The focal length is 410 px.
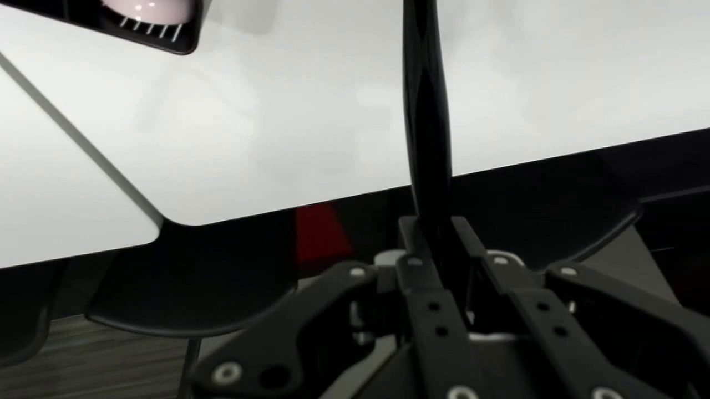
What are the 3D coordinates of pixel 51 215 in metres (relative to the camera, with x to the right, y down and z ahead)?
(-0.497, 0.023, 0.660)

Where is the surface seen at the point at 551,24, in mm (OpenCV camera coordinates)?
(215, -197, 452)

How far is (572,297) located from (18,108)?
2.042 ft

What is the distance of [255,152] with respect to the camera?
585 mm

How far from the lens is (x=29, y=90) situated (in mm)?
478

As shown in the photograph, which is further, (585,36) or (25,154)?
(25,154)

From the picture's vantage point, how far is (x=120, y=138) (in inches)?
21.60

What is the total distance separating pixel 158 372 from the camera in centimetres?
240.6

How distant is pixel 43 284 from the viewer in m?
0.915

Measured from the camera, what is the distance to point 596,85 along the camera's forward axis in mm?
519

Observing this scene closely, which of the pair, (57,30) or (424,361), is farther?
(57,30)

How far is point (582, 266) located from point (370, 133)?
46.3 centimetres

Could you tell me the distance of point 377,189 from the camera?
2.169ft

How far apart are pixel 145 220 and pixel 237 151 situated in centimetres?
23.8

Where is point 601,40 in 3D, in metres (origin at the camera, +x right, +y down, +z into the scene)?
(0.281, -0.187, 0.471)

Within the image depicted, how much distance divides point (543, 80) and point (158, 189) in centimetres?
57.3

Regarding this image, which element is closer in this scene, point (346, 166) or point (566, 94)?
point (566, 94)

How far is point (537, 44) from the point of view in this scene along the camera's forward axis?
471mm

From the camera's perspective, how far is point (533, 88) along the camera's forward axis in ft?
1.706

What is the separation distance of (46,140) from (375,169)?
448mm

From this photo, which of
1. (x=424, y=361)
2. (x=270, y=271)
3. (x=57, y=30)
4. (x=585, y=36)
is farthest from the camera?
(x=270, y=271)

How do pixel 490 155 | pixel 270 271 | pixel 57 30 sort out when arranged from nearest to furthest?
pixel 57 30, pixel 490 155, pixel 270 271

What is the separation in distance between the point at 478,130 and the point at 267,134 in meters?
0.295
